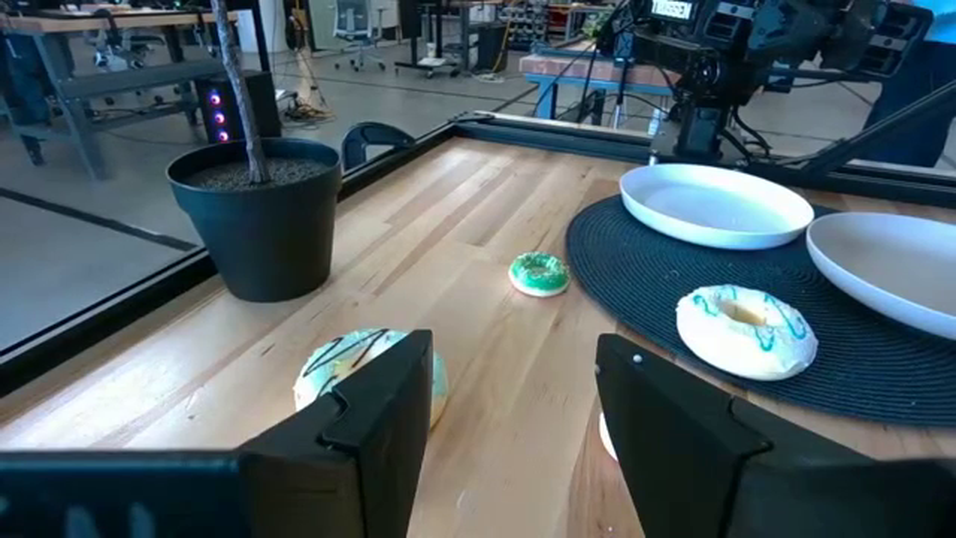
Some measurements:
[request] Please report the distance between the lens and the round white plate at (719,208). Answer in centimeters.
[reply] 54.8 cm
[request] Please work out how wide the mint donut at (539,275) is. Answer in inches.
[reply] 1.9 in
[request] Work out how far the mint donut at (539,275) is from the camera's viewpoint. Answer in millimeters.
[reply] 391 mm
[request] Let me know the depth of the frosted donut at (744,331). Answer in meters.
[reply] 0.305 m
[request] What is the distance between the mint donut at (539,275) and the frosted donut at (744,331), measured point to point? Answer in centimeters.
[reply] 15.2 cm
